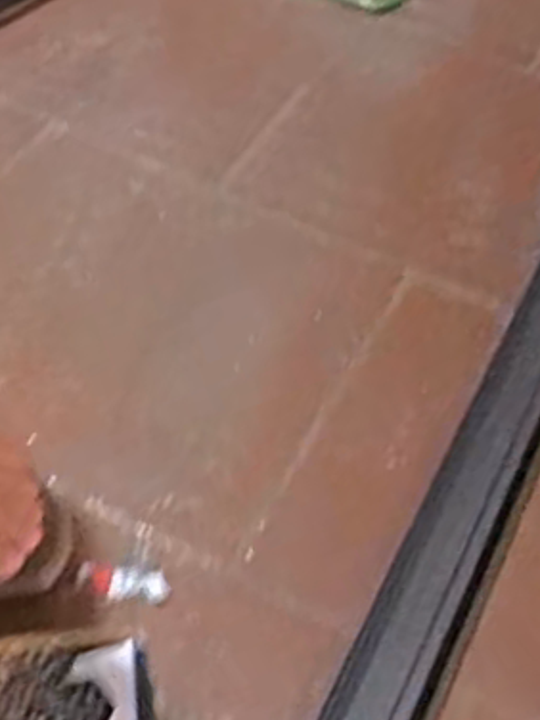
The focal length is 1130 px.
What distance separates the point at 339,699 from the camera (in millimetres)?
790

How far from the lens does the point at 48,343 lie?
1.00m

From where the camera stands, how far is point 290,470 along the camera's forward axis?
95.0 centimetres

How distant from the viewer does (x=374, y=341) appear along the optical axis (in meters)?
1.06

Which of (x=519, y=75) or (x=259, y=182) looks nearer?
(x=259, y=182)

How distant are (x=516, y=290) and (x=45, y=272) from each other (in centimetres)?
43.5

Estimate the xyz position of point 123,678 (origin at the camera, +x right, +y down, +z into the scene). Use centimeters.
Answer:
(-9.6, 21.0, 72.6)

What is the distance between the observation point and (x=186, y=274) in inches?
42.58

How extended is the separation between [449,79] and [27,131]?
20.46 inches

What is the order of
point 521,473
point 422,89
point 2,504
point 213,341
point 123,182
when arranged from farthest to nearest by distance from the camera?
point 422,89
point 123,182
point 213,341
point 521,473
point 2,504

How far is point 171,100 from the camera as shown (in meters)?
1.30

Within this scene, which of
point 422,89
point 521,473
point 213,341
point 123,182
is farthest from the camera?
point 422,89

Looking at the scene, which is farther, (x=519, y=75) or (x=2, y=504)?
(x=519, y=75)

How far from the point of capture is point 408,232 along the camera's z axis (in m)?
1.17

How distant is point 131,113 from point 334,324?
14.47 inches

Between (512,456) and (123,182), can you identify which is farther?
(123,182)

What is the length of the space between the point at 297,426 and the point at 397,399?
9.1 centimetres

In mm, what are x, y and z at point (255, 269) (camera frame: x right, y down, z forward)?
(-15, -85, 1103)

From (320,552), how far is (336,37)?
2.612ft

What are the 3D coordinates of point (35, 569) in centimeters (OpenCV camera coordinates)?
(-17.6, 15.7, 83.0)

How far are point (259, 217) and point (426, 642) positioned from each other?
0.50 meters

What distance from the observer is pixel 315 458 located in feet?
3.13

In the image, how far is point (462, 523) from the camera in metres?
0.89
